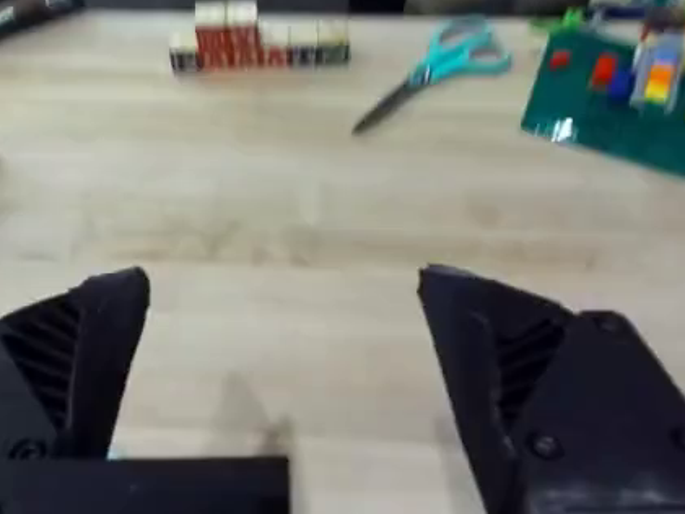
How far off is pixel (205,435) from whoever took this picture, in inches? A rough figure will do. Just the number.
17

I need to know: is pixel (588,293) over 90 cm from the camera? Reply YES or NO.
NO

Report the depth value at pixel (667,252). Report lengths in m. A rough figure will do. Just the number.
0.52

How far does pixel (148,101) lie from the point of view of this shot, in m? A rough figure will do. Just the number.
0.57

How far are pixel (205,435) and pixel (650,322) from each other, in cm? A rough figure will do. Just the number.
35

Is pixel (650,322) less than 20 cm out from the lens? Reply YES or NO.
NO

